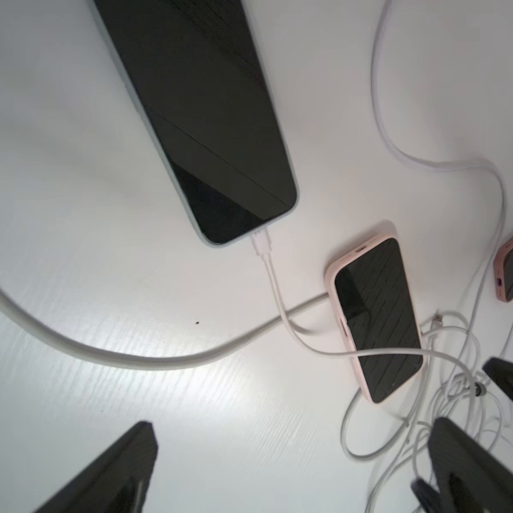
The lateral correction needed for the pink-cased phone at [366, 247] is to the right.
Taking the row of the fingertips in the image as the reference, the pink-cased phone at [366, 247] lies above it.
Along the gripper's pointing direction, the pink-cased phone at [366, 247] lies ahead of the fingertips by 0.158 m.
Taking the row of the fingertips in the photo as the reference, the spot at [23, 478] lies below it.
